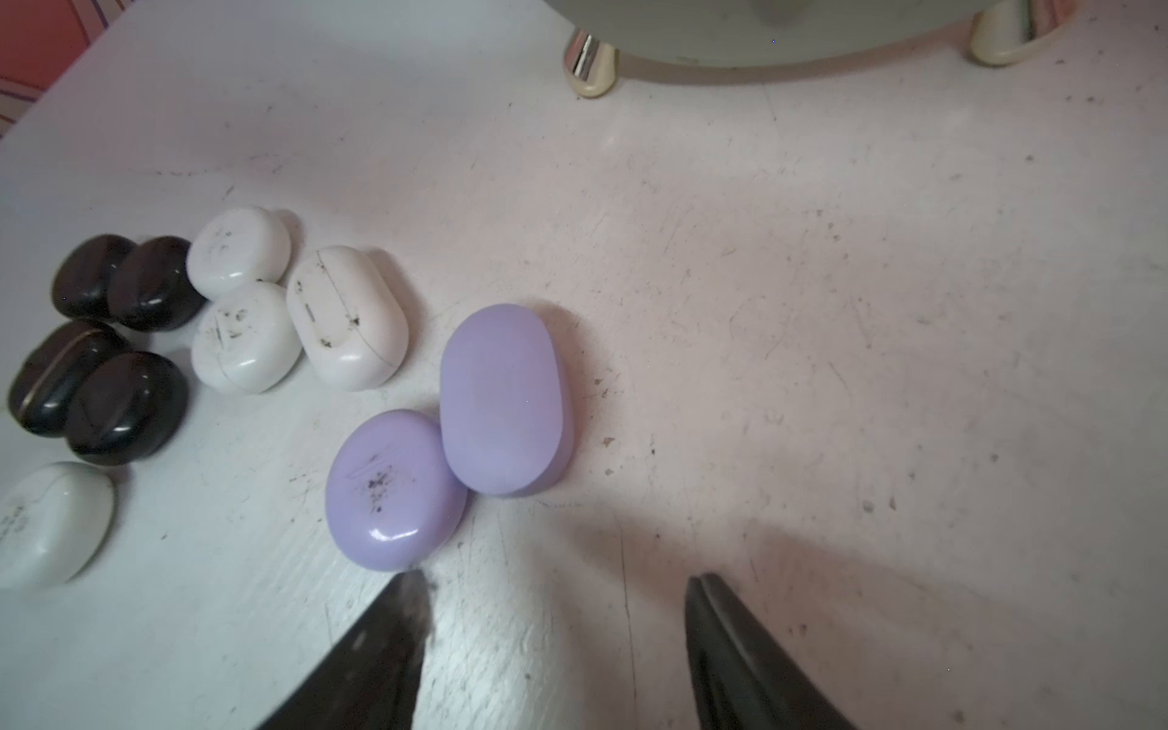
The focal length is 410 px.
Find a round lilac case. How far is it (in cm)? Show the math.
Location: (393, 491)
Edges: (359, 426), (423, 560)
Apparent size = sqrt((423 - 359)^2 + (560 - 426)^2) = 148 px
Physical size ≈ 4.7 cm
Distance from the camera = focal length * physical size / apparent size = 410 * 4.7 / 148 = 13.0 cm
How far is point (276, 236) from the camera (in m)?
0.201
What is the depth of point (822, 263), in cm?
14.2
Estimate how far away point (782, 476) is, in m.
0.123
